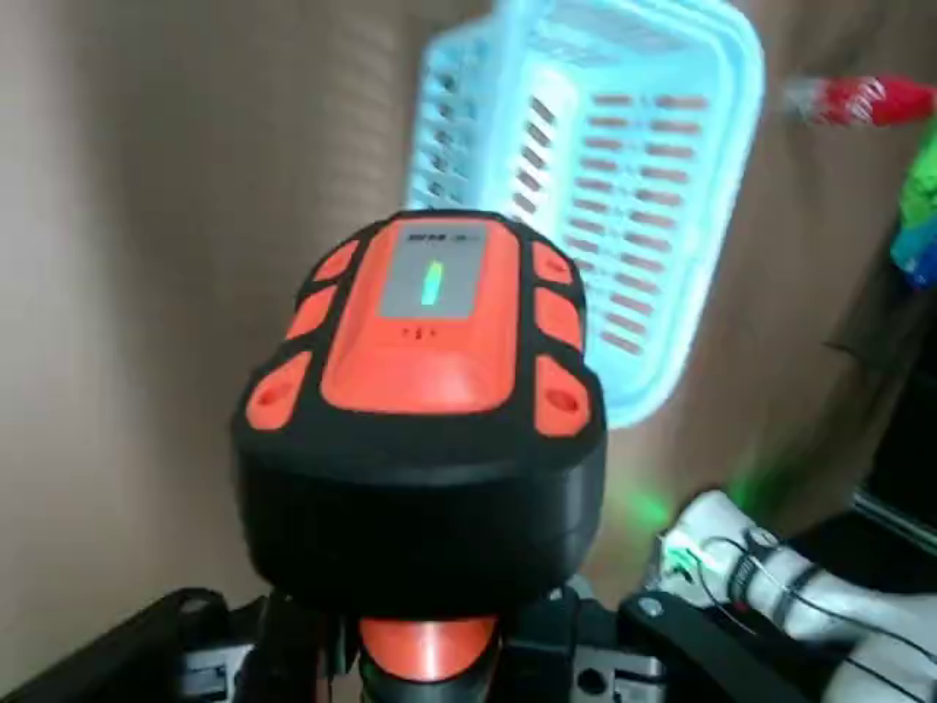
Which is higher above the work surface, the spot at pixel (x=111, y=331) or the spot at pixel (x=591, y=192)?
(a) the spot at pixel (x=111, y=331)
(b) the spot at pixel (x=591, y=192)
(b)
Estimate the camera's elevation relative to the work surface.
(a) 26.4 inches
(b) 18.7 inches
(b)
